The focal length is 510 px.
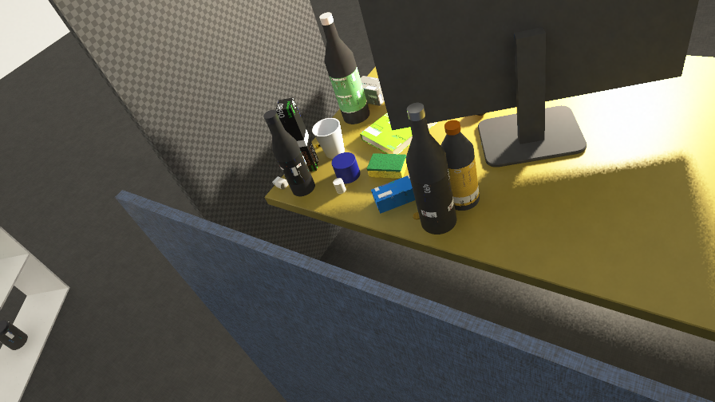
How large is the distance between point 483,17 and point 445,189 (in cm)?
34.0

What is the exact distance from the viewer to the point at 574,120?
1194 mm

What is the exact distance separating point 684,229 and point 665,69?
0.350 metres

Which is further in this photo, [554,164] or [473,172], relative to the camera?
[554,164]

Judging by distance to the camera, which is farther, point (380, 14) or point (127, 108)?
point (127, 108)

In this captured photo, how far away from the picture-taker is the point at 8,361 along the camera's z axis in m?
2.240

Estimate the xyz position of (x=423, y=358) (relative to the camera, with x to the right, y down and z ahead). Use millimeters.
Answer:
(95, 227, 743)

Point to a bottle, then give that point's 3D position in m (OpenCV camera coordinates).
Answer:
[344,75], at (-0.033, -0.317, 1.300)

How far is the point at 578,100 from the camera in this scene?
1252 millimetres

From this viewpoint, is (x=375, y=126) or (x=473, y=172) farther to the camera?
(x=375, y=126)

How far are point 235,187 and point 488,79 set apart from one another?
93.1 centimetres

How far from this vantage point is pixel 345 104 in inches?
53.77

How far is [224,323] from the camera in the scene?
1261 mm

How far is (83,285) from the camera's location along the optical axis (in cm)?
246.4

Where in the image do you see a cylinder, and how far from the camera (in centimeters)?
(345,167), 121.6 centimeters

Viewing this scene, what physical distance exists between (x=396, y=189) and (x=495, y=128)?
1.001 feet

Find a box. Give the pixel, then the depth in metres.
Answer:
(297, 130), 1.222 metres

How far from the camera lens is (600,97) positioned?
1.238 metres

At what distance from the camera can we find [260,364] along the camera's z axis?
1.399m

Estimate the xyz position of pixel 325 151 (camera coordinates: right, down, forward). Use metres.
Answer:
(-0.080, -0.127, 1.314)
